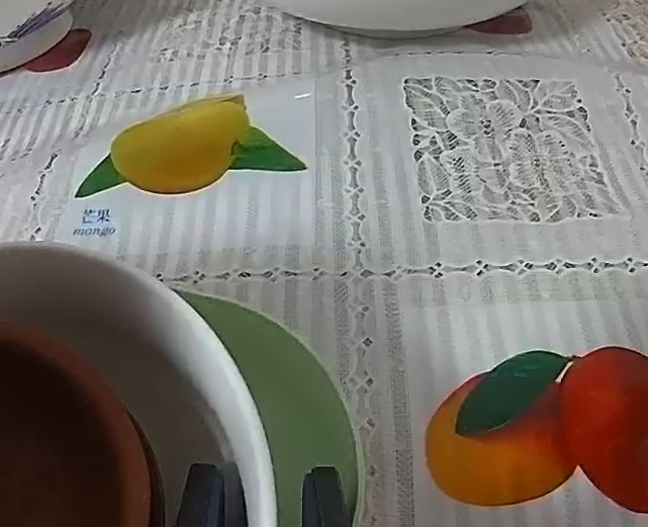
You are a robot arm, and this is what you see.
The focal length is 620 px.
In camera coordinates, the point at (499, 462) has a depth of 163 millimetres.
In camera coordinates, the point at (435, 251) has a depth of 211 millimetres.
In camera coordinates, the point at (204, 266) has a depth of 212 millimetres.
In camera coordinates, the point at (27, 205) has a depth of 239 millimetres.
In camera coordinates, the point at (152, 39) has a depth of 315 millimetres.
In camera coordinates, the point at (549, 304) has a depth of 194 millimetres.
